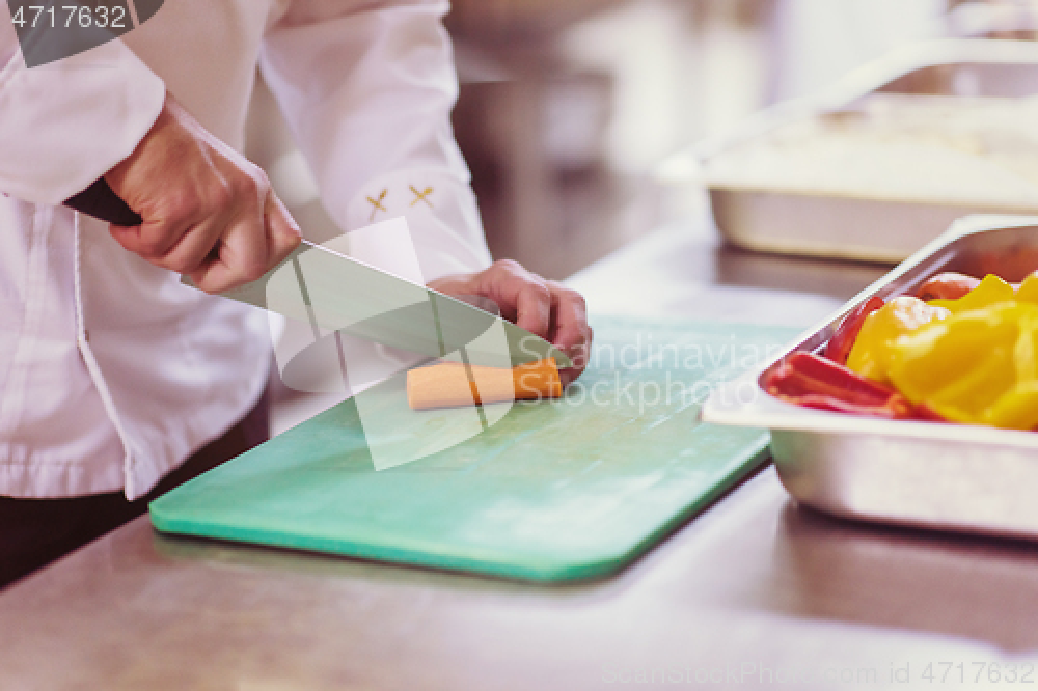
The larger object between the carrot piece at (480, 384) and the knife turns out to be the knife.
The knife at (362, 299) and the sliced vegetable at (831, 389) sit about 12.1 in from each other.
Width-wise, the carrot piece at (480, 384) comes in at 0.9 in.
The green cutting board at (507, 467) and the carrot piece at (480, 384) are 4.5 in apart.
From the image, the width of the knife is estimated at 1.7 in.
